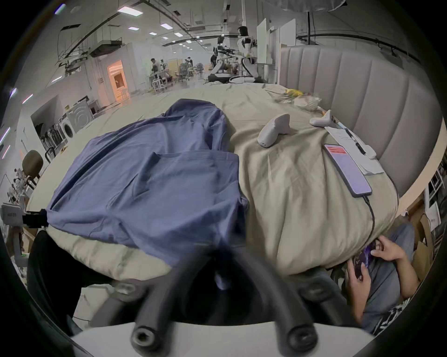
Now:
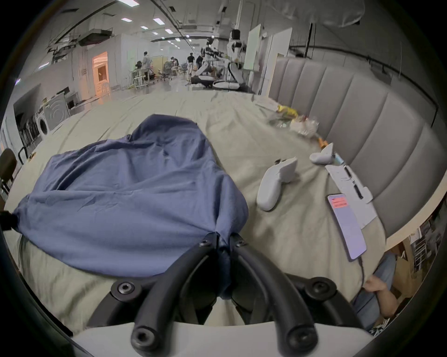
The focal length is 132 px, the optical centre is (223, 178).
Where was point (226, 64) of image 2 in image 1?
[239, 60]
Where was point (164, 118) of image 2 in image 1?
[189, 100]
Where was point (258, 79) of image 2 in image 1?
[273, 71]
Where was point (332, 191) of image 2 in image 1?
[330, 142]
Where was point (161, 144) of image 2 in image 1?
[188, 116]
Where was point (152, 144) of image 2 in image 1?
[182, 117]
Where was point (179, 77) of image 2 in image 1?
[196, 77]
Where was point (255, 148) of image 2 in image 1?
[260, 115]
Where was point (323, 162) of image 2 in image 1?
[322, 124]
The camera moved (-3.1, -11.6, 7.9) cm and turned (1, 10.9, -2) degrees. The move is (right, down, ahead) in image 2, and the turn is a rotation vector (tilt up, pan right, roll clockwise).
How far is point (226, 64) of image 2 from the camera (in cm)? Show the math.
Match in image 1: (239, 60)
Lens distortion: too large to triangulate
Estimated depth ≈ 196.9 cm
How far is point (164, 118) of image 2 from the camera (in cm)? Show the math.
Match in image 1: (189, 100)
Lens distortion: too large to triangulate
Estimated depth ≈ 30.9 cm
